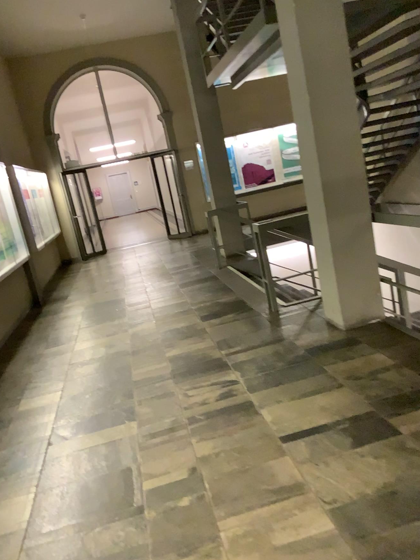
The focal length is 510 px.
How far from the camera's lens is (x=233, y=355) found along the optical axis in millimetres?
4138

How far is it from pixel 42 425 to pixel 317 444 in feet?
6.50

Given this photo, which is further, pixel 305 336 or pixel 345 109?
pixel 305 336

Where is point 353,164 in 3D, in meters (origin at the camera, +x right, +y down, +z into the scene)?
(1.10, -0.88, 3.89)

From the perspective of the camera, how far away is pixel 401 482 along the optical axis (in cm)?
223

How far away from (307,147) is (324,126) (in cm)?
20

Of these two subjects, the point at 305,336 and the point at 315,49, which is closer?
the point at 315,49

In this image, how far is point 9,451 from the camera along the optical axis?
330cm

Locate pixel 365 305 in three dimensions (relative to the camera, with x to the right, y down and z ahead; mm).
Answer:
(1280, 212, 4199)

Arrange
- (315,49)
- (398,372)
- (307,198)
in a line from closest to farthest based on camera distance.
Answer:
(398,372)
(315,49)
(307,198)

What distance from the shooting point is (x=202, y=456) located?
2.76 metres

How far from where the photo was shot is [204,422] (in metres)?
3.13

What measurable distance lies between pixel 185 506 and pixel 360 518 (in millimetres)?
789

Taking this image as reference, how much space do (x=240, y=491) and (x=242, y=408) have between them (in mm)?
852

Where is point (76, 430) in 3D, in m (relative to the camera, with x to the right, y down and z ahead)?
(-0.90, 1.00, 3.38)

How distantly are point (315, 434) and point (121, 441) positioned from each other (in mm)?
1185

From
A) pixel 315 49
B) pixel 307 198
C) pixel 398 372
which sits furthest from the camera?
pixel 307 198

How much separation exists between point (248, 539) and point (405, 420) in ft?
3.72

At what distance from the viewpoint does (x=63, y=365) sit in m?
4.65

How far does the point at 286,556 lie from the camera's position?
195 centimetres

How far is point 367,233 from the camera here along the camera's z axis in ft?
13.4

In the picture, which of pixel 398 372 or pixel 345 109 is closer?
pixel 398 372

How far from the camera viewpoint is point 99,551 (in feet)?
7.15
